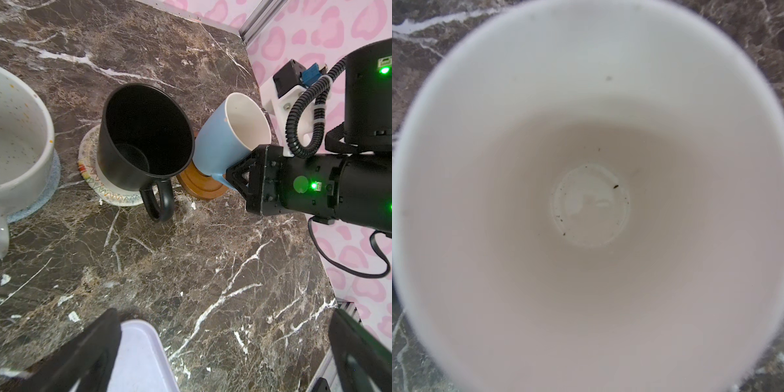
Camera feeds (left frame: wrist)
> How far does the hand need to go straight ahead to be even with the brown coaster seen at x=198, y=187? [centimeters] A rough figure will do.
25 cm
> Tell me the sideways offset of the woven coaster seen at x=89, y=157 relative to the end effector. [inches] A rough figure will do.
Left by 6 in
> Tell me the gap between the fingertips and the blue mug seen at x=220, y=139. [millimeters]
218 mm
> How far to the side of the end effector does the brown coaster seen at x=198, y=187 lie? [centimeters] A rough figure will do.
Left by 3 cm
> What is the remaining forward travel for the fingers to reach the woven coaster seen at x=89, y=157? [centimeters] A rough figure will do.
19 cm
